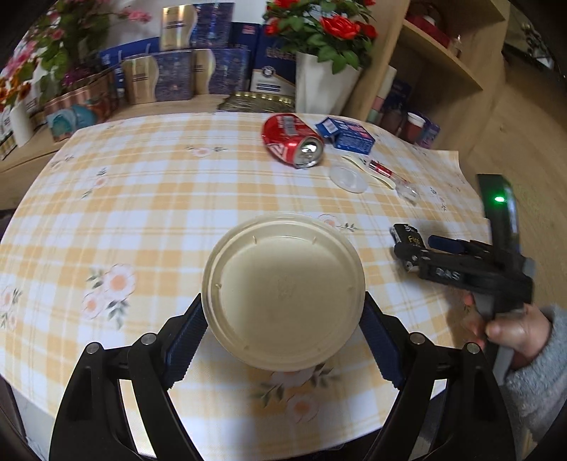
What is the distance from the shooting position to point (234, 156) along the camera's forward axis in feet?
1.008

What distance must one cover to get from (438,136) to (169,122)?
2.917 feet

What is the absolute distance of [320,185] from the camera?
300 mm

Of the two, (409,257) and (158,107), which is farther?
(158,107)

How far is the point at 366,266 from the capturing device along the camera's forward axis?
0.228 meters

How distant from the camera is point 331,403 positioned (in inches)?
5.32

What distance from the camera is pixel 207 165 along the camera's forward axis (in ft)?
0.929

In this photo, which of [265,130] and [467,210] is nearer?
[265,130]

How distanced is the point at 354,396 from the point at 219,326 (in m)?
0.134

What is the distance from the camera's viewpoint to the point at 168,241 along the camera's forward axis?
19.8 cm

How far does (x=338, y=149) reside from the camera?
1.283ft

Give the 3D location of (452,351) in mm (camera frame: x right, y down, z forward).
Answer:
(71, 48, 61)

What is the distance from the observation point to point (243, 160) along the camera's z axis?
304 mm

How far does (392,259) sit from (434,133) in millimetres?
722

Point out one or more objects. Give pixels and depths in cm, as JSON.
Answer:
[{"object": "pack", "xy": [408, 236], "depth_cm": 24.5}, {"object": "white vase", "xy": [324, 82], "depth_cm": 42.1}, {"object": "round cream bowl lid", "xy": [284, 291], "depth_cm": 12.1}, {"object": "checked tablecloth", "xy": [142, 199], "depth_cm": 22.3}]

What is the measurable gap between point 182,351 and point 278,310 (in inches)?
2.23

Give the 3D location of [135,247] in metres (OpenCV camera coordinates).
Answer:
(-0.148, 0.012, 0.185)

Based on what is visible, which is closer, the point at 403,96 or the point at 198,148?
the point at 198,148
